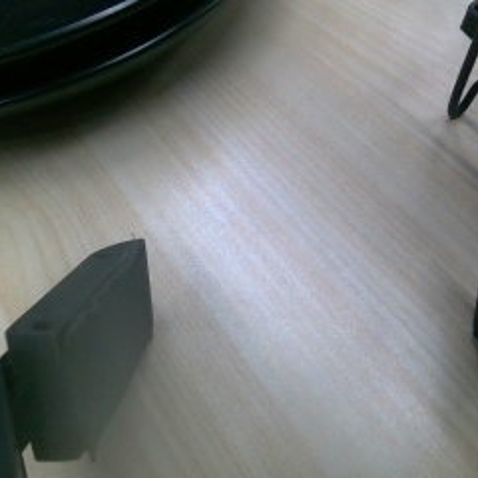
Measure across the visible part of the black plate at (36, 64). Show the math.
Real size ≈ 1.4 cm
Endpoints: (29, 36), (45, 99)
Size in pixels = √((45 - 29)² + (99 - 36)²) = 65 px
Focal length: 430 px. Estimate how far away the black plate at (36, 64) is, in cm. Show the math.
Distance = focal length × real size / size in pixels = 430 × 1.4 / 65 = 9.3 cm
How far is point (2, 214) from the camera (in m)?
0.119
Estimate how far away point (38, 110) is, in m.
0.138
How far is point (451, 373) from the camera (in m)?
0.098
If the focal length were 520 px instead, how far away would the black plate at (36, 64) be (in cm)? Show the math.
Distance = focal length × real size / size in pixels = 520 × 1.4 / 65 = 11.2 cm
